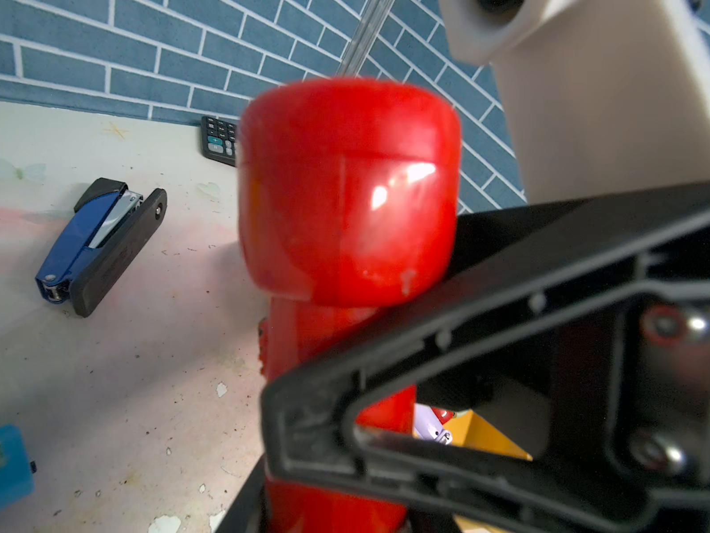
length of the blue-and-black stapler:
12.2 centimeters
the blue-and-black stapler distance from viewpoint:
27.0 centimeters
